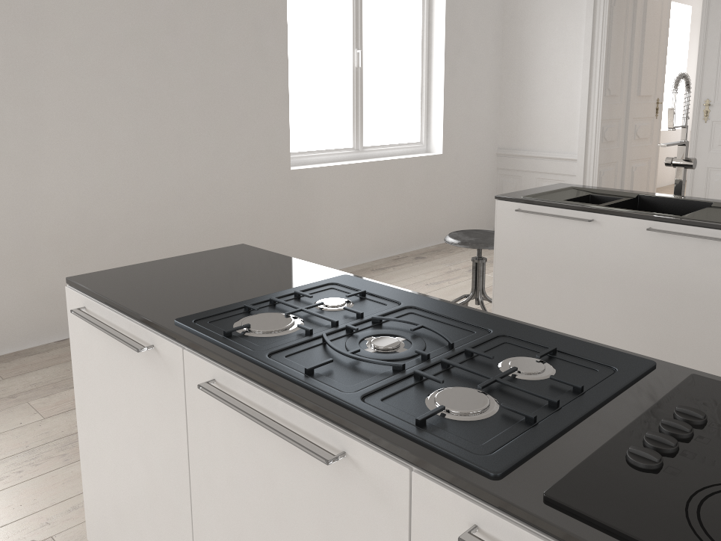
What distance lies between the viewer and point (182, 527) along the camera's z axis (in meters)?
1.51

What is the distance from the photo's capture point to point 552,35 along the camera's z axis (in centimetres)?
586

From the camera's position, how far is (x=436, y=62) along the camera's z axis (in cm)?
575

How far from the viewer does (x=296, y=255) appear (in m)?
4.93

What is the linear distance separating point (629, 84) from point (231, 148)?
12.7ft

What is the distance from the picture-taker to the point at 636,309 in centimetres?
278

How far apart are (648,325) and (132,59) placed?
3.08m

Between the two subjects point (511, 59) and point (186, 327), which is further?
point (511, 59)

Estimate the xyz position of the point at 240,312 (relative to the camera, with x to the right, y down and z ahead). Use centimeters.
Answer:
(-27, 9, 151)

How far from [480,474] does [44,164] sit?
11.0 ft

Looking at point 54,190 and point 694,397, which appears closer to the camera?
point 694,397

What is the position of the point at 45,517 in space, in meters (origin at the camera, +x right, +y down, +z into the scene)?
(-1.04, 0.81, 2.26)

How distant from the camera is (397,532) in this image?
99 cm

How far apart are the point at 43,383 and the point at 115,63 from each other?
70.2 inches

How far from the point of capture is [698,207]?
300 cm

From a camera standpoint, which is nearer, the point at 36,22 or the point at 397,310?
the point at 397,310

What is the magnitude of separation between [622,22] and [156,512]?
5728 mm

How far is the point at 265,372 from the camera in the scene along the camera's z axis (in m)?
1.20

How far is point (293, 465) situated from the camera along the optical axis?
45.3 inches

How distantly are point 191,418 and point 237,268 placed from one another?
0.58m

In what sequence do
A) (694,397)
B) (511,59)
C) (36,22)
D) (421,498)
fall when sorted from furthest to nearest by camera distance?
(511,59)
(36,22)
(694,397)
(421,498)

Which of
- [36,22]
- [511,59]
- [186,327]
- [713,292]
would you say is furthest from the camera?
[511,59]

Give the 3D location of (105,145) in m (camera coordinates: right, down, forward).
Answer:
(-1.47, -0.72, 3.76)
